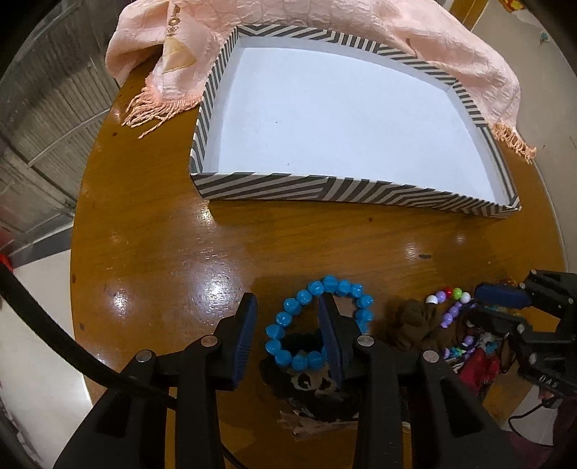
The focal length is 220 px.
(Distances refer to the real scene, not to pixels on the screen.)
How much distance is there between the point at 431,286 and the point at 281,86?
8.85 inches

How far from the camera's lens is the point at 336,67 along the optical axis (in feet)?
0.65

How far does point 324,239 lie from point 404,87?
0.803 feet

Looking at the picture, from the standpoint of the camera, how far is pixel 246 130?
6.31 inches

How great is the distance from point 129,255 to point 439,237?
247 millimetres

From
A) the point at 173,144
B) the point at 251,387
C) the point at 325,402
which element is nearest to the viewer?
the point at 325,402

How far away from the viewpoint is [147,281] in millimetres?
128

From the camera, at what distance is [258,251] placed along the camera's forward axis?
14.1cm

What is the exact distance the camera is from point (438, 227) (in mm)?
161

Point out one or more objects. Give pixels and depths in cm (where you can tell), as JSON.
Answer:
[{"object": "blue bead bracelet", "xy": [313, 288]}, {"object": "round varnished wooden desk", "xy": [151, 245], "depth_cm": 13.5}, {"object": "pink fringed scarf", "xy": [360, 25]}]

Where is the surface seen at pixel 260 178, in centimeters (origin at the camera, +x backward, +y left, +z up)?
(-11.5, 1.5, 3.4)

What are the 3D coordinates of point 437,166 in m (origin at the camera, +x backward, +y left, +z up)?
(-0.177, -0.149, 0.077)

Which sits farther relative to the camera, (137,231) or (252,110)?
(252,110)

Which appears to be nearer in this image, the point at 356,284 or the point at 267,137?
the point at 356,284

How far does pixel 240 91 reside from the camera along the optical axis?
0.17 m

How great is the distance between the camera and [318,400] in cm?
9.0

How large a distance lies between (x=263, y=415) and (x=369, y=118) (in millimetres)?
260

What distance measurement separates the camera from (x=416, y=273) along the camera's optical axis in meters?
0.15
